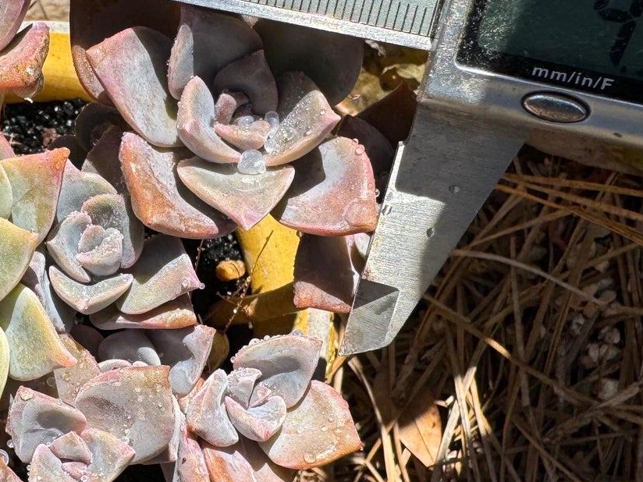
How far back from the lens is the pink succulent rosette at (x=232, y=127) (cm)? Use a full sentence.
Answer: From the lens, the pink succulent rosette at (x=232, y=127) is about 21.4 cm away.
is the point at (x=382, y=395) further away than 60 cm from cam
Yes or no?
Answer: No.
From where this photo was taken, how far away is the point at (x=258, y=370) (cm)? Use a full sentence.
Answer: Measured from the camera, the point at (x=258, y=370) is 22.6 cm away.
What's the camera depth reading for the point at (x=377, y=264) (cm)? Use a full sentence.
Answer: Seen from the camera, the point at (x=377, y=264) lies at a depth of 23.3 cm.
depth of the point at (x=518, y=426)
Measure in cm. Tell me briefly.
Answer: The depth of the point at (x=518, y=426) is 29.4 cm.
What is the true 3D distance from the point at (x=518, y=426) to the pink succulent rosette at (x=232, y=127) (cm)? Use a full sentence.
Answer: The segment joining the point at (x=518, y=426) and the pink succulent rosette at (x=232, y=127) has a length of 10.9 cm.
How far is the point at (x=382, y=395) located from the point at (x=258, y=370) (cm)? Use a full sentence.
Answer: Going straight from the point at (x=382, y=395) to the point at (x=258, y=370) covers 7.9 cm.
